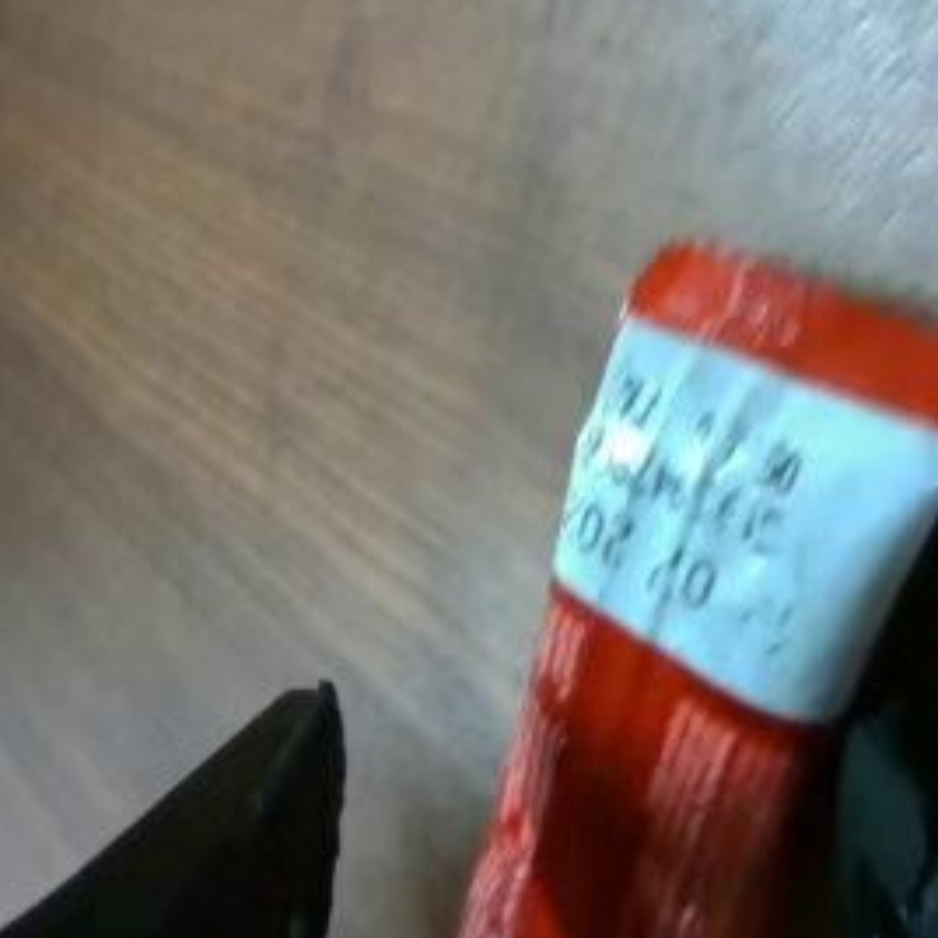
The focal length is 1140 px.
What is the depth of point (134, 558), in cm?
18.8
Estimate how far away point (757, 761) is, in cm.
9.2
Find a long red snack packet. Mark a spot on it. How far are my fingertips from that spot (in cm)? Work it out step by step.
Where the fingertips would meet: pixel (585, 747), depth: about 9.5 cm
Long red snack packet: pixel (775, 449), depth: about 8.9 cm
Forward = object depth - fingertip depth = 8.9 - 9.5 = -0.6 cm
Right of the fingertips: about 1.5 cm
Down from the fingertips: about -2.5 cm
Straight-line distance = sqrt(forward^2 + right^2 + down^2) = sqrt((-0.6)^2 + 1.5^2 + (-2.5)^2) = 3.0 cm
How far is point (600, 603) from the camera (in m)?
0.100
